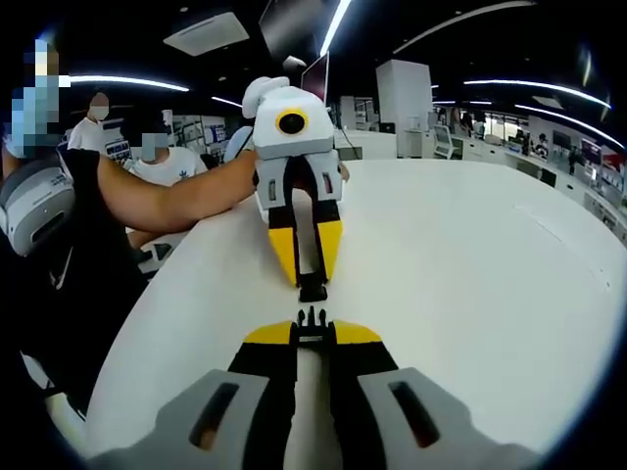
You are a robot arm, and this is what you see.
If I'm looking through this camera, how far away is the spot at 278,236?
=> It's 169 millimetres away.
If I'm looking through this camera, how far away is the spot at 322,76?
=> It's 602 millimetres away.
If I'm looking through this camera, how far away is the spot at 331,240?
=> It's 170 millimetres away.
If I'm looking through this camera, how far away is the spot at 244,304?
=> It's 162 millimetres away.
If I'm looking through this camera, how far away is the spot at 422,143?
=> It's 3191 millimetres away.
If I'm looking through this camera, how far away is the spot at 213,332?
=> It's 135 millimetres away.
